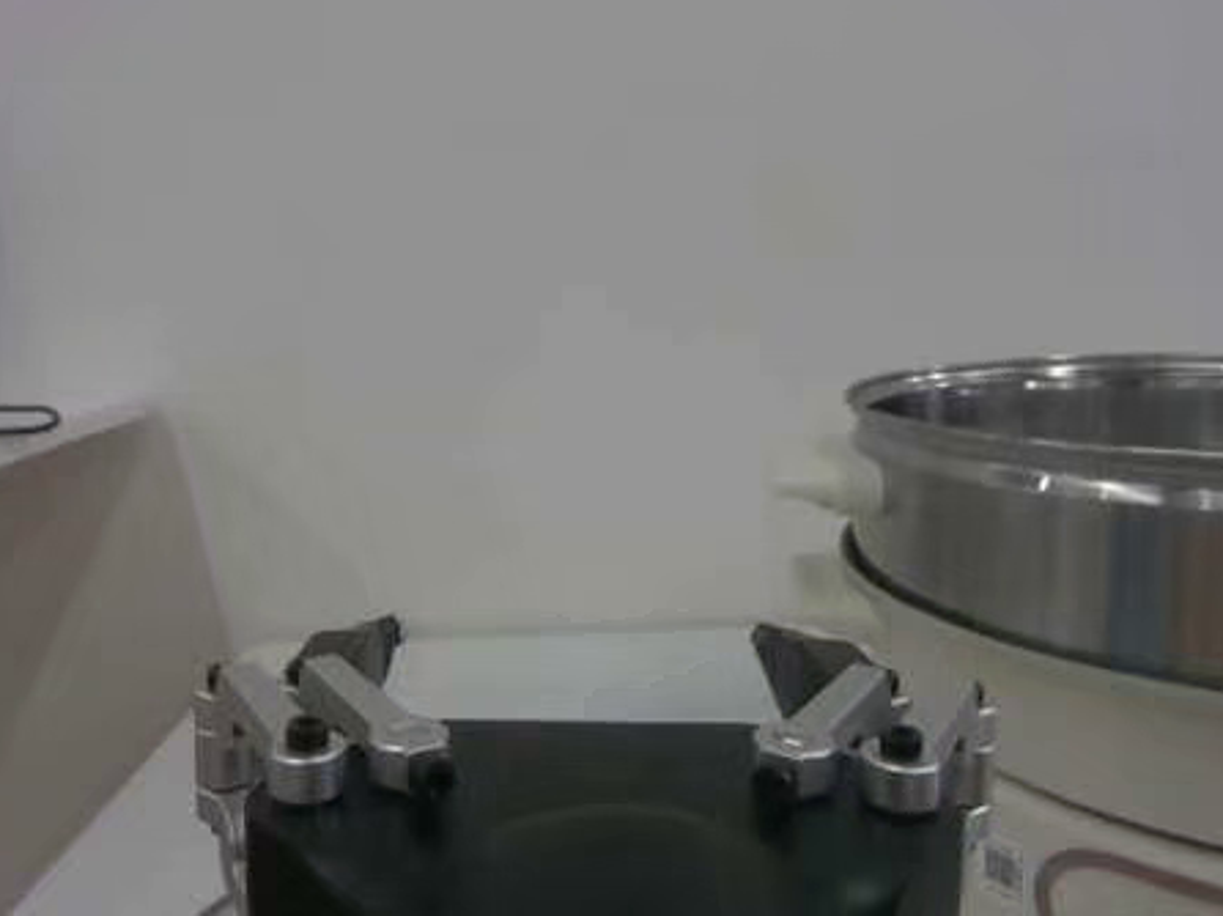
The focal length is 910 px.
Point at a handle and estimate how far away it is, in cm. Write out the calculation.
Position in the image: (829, 478)
Opposite edges: (780, 475), (881, 475)
Size in the image = 881 − 780 = 101 px
Physical size ≈ 4.2 cm
Depth = focal length × physical size / size in the image = 910 × 4.2 / 101 = 37.8 cm
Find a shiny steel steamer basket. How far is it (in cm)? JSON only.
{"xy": [1133, 511], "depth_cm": 27.9}
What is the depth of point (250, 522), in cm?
71.7
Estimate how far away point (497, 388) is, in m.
0.688
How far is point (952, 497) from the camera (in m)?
0.329
